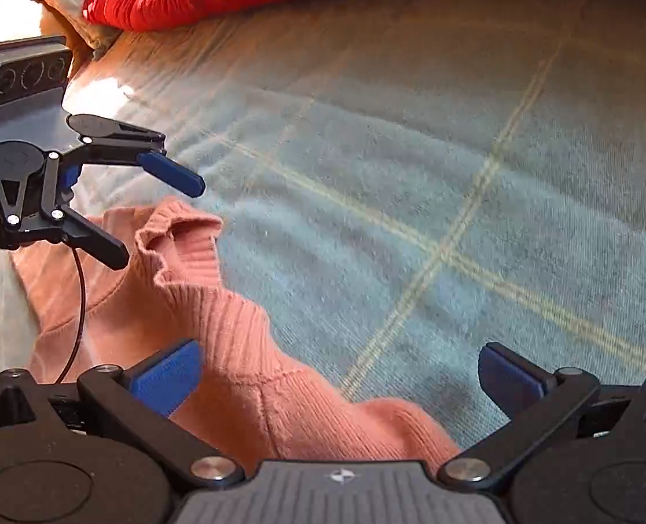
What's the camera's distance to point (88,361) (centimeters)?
Roughly 30.4cm from the viewpoint.
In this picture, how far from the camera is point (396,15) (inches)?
10.6in, roughly.
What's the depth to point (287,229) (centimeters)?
I'd estimate 24.0cm.
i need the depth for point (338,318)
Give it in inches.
Maybe 7.8in.
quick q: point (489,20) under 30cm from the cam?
Yes
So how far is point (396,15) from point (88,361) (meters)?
The distance is about 0.352m.
